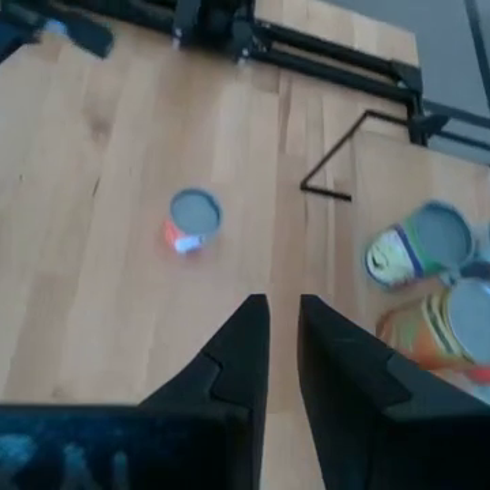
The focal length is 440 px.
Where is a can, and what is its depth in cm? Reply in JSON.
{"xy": [453, 328], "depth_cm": 33.6}
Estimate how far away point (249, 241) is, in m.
0.59
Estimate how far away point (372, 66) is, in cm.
77.8
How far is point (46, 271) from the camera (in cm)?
50.2
